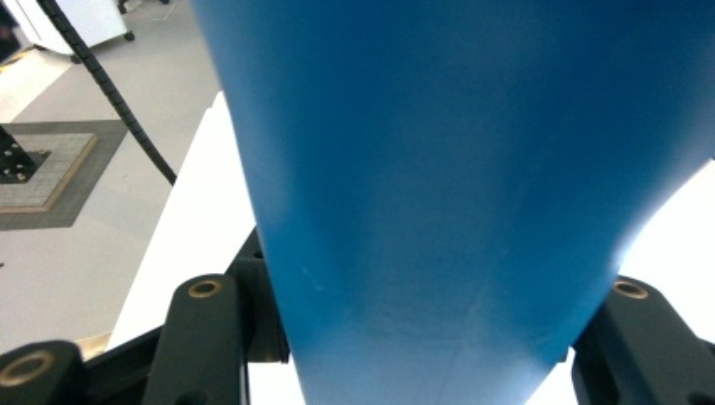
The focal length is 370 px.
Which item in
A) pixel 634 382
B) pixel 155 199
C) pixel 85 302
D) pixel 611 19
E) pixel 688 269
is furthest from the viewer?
pixel 155 199

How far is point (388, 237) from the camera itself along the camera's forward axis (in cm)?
4.5

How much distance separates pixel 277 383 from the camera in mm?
227

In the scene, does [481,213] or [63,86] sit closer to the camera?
[481,213]

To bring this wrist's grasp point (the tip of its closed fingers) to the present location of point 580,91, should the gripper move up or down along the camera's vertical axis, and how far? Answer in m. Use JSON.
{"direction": "up", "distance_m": 0.016}

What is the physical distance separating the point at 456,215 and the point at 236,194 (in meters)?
0.324

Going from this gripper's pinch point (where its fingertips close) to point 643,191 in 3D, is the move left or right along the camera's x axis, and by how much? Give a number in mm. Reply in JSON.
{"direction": "right", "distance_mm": 24}

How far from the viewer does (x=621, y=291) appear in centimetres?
7.4

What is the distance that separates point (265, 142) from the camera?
41 millimetres

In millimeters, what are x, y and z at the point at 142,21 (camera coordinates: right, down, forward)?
(-972, -819, 1647)

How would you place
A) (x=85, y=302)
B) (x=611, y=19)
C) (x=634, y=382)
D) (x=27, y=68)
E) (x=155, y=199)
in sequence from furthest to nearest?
(x=27, y=68) → (x=155, y=199) → (x=85, y=302) → (x=634, y=382) → (x=611, y=19)

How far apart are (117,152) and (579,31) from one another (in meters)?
1.360

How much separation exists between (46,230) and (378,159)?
1186 millimetres

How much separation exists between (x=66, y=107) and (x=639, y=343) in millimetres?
1671

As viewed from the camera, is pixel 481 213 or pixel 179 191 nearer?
pixel 481 213

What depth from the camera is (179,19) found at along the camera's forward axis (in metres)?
1.677

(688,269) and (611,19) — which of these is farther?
(688,269)

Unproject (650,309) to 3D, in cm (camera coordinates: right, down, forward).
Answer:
(5.5, 2.0, 6.8)

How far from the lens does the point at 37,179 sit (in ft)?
3.369

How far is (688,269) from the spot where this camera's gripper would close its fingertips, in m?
0.325

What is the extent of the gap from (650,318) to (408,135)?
6.3cm

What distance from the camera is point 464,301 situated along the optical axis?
0.052 meters

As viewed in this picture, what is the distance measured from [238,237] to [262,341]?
0.781ft

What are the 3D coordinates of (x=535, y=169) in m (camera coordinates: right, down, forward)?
(0.018, -0.003, 0.038)

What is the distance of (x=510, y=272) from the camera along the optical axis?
48 millimetres

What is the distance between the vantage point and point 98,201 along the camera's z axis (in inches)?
39.12

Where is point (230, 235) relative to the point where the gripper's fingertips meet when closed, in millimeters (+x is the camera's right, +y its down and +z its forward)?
(-115, 22, 195)
